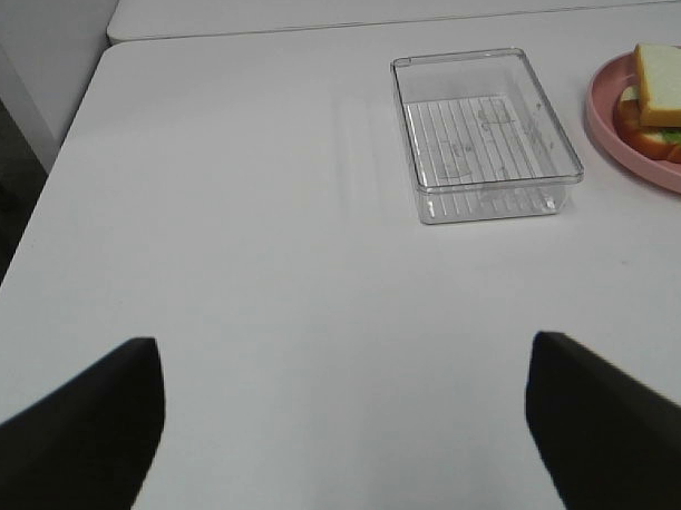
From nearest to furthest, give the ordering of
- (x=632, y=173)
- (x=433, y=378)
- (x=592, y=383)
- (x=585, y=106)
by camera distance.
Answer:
(x=592, y=383) < (x=433, y=378) < (x=632, y=173) < (x=585, y=106)

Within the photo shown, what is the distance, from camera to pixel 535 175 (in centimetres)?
50.1

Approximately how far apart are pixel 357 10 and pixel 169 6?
0.833ft

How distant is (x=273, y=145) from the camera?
546mm

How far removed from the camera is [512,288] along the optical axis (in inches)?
16.84

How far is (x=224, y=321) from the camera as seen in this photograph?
421mm

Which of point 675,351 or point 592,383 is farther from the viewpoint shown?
point 675,351

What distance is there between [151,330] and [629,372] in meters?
0.342

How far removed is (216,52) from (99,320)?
0.373 meters

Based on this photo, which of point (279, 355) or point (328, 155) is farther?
point (328, 155)

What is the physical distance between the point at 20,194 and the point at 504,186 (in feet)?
4.662

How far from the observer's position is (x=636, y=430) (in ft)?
0.272

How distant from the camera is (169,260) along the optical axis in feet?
1.512

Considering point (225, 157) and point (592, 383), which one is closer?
point (592, 383)

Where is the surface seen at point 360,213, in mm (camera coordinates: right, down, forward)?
(18, -37, 483)

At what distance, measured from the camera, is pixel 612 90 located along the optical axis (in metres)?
0.558

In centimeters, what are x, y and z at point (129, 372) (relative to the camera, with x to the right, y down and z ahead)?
(-3.9, 2.2, 10.4)

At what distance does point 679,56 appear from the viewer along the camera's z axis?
50.7cm

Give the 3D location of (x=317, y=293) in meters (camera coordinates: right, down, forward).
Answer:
(-0.018, 0.030, 0.433)

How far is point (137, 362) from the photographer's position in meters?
0.107

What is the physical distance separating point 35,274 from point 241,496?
25.8cm

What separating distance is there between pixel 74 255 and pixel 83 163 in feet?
0.395

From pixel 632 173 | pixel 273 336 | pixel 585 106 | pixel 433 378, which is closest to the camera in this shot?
pixel 433 378
